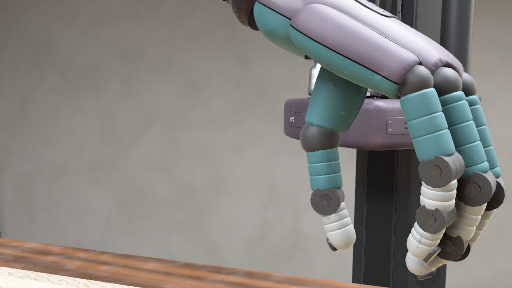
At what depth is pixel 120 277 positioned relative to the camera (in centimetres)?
66.8

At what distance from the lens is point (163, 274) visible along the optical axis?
0.681 meters

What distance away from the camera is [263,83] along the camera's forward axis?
7.683 feet

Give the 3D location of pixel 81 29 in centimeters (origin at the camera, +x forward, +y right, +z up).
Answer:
(262.6, -97.4, 63.9)

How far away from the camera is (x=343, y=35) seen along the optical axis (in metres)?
0.200

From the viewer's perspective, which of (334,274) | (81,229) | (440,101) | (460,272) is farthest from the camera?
(81,229)

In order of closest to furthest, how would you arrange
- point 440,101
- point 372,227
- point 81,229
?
point 440,101 → point 372,227 → point 81,229

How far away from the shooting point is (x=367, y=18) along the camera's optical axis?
0.696 ft

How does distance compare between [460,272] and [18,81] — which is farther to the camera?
[18,81]

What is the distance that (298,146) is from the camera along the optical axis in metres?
2.319

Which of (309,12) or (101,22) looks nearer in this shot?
(309,12)

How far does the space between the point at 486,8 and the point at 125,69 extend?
1.795m

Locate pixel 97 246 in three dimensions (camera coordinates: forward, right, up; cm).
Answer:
(273.1, -92.0, -59.5)

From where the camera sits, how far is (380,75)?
192mm

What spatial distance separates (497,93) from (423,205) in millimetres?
2097

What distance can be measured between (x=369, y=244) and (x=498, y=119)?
4.436ft

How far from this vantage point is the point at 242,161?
241.4 centimetres

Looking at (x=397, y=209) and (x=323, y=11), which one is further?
(x=397, y=209)

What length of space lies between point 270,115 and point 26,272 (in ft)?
5.806

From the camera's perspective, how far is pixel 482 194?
19.5 cm

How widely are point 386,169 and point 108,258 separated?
555 mm

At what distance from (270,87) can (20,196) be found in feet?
5.599

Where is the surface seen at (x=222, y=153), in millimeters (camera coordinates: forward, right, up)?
(2443, -174, -49)
